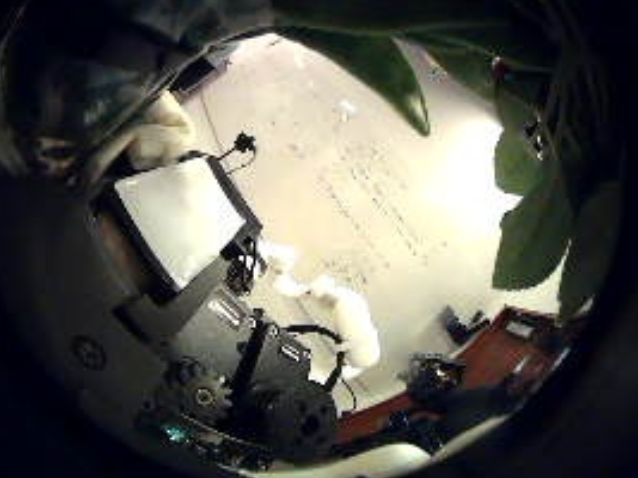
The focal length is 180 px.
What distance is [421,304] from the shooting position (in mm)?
1049

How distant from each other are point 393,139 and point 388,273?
0.815 meters

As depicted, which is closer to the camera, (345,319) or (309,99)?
(345,319)

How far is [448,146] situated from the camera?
0.940 metres

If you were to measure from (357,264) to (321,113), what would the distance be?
1035 millimetres

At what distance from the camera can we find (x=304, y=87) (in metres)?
1.082

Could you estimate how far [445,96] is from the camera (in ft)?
2.897

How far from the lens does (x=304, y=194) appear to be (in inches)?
44.37

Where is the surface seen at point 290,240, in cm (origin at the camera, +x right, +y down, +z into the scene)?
(-17.5, 1.2, 115.5)

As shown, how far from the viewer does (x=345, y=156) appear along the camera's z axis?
3.511 feet

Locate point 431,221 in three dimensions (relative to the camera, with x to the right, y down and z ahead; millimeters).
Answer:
(658, -56, 1006)

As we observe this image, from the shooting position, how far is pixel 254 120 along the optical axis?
116.9cm

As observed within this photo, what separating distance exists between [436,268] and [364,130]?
3.199 feet

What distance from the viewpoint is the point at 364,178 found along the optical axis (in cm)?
105.9

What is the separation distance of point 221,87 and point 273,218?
5.015 ft

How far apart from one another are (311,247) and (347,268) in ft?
0.797

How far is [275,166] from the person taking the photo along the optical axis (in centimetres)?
115.1

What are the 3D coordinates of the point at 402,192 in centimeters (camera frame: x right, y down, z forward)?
(50.3, -24.3, 102.5)

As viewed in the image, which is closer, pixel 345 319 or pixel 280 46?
pixel 345 319

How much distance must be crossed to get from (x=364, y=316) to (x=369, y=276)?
2.113 ft
